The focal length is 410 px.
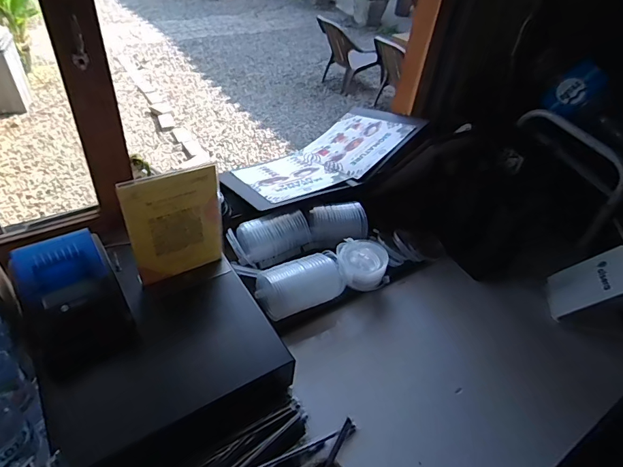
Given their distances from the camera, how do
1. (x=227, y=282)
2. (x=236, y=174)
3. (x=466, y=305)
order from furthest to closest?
(x=236, y=174), (x=466, y=305), (x=227, y=282)

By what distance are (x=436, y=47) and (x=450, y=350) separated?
2.223 feet

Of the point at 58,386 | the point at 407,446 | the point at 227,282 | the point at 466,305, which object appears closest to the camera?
the point at 58,386

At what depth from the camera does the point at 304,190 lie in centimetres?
92.9

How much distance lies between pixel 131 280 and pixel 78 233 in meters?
0.142

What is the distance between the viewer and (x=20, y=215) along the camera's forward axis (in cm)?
228.7

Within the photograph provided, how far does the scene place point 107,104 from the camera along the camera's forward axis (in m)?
0.700

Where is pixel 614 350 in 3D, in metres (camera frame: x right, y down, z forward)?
(0.607, 0.234, 0.828)

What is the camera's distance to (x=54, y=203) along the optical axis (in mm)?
2429

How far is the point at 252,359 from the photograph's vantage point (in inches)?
25.00

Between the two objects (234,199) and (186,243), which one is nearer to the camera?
(186,243)

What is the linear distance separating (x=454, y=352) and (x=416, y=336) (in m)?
0.074

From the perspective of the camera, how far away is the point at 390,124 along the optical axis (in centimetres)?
107.2

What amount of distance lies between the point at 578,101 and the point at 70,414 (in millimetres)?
1150

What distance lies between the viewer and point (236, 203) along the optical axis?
0.937 m

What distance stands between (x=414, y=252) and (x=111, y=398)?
637 mm

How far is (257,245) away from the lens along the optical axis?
0.829m

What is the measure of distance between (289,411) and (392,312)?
29.6cm

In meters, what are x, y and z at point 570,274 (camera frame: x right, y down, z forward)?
(0.541, 0.085, 0.864)

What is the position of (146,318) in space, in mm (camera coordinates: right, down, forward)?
(-272, 141, 666)

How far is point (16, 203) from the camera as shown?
236.0 centimetres

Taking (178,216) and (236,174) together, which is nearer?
(178,216)

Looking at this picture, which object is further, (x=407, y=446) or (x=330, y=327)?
(x=330, y=327)
